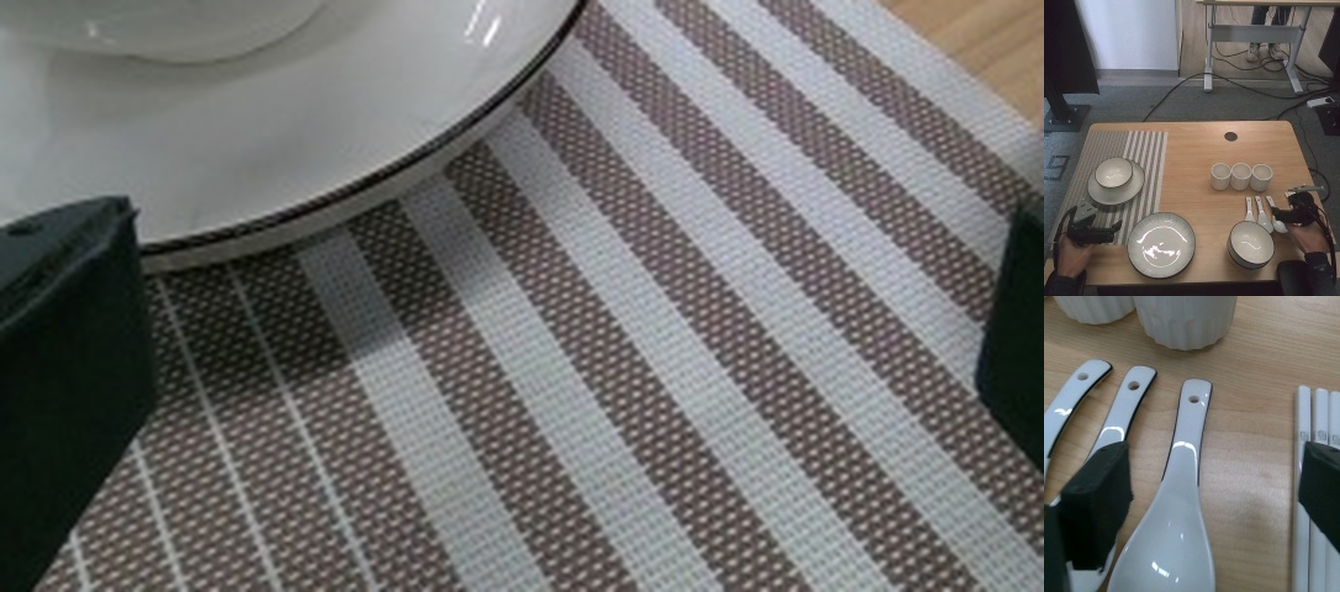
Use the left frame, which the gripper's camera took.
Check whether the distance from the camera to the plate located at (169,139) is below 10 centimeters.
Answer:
Nope
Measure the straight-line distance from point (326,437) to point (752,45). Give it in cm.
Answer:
12.9 centimeters
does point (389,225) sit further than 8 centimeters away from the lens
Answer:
Yep
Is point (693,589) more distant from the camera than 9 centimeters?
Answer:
Yep
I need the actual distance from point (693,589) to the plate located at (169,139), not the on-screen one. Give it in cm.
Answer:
13.0 centimeters
